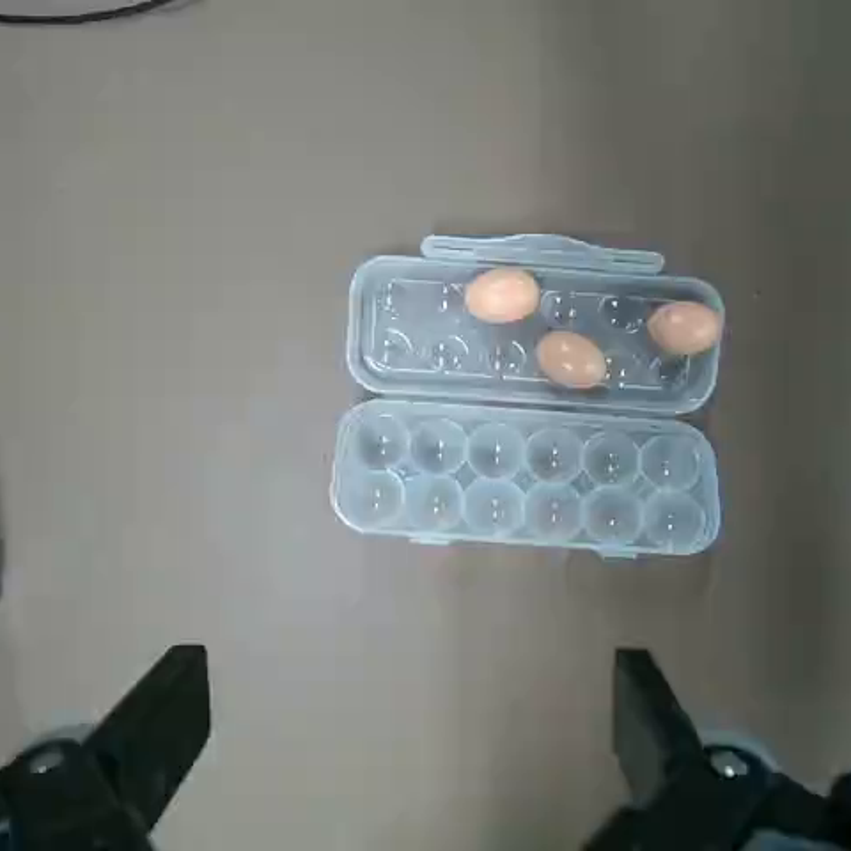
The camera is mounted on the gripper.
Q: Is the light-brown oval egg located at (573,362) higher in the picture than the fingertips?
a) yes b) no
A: a) yes
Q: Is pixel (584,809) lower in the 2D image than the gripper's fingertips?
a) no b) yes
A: b) yes
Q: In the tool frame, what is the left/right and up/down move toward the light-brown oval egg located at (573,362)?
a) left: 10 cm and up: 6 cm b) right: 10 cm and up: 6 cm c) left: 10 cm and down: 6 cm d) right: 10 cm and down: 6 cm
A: b) right: 10 cm and up: 6 cm
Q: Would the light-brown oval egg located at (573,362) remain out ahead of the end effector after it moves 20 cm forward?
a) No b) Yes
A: b) Yes
